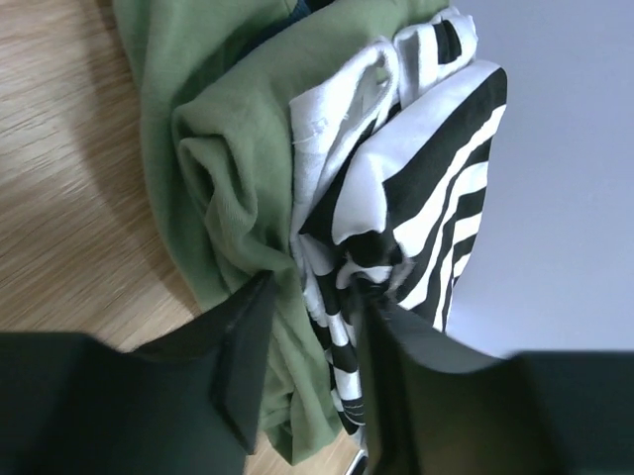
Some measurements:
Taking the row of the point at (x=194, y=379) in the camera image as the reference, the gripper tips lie above it.
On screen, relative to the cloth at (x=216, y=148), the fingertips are lower.
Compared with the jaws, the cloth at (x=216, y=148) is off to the left.
